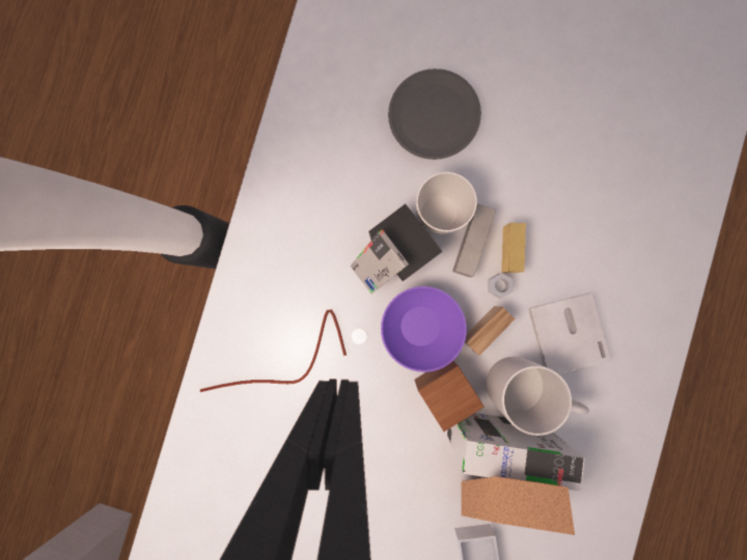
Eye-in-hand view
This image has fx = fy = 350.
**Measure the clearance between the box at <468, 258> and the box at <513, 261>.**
approximately 2.3 cm

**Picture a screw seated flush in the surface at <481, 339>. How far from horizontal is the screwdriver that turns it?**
approximately 90°

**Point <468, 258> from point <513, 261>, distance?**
approximately 6.2 cm

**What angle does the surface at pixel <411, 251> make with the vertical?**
approximately 90°

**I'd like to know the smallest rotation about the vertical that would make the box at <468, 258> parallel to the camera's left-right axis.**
approximately 71°

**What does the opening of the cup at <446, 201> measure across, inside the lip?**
approximately 7.6 cm

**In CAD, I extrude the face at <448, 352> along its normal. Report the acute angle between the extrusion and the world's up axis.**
approximately 58°

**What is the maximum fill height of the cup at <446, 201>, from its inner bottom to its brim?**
approximately 6.5 cm

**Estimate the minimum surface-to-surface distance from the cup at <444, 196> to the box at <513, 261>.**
approximately 6.2 cm

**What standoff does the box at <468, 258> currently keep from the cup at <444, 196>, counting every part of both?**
approximately 1.2 cm

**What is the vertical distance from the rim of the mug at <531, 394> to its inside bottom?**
approximately 7.2 cm

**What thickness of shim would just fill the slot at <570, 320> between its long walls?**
approximately 1.2 cm

